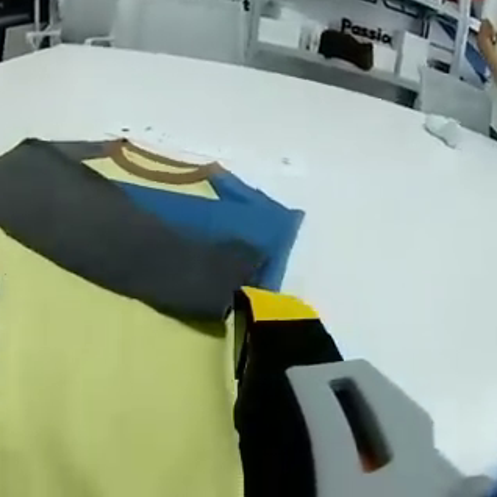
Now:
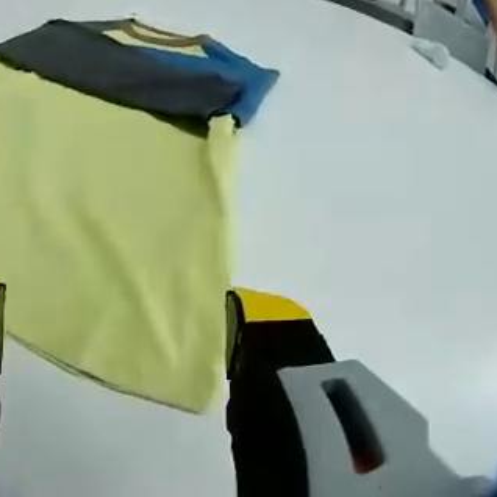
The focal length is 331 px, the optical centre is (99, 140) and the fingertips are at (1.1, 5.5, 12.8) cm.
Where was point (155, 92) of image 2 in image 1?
[155, 272]
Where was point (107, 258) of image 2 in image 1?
out of view
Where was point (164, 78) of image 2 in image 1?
[167, 246]
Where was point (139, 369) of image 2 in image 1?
out of view
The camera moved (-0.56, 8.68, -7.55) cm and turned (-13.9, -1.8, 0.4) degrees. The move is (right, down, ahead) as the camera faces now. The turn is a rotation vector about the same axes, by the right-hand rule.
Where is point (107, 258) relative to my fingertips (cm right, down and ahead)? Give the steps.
Match in image 1: out of view, so can't triangulate
Depth ≈ 19.0 cm
Right of the camera ≈ 0.4 cm
Down from the camera ≈ 7.1 cm
From the fingertips = (right, down, depth) − fingertips = (0.4, 7.1, 19.0) − (1.1, 5.5, 12.8) = (-0.7, 1.6, 6.2) cm
Between the fingers? no
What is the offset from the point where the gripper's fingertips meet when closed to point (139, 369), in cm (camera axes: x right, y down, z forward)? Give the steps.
Match in image 1: out of view, so can't triangulate
Depth ≈ 13.6 cm
Right of the camera ≈ 2.0 cm
Down from the camera ≈ 11.5 cm
From the fingertips = (right, down, depth) − fingertips = (2.0, 11.5, 13.6) − (1.1, 5.5, 12.8) = (0.9, 6.0, 0.8) cm
Between the fingers? no
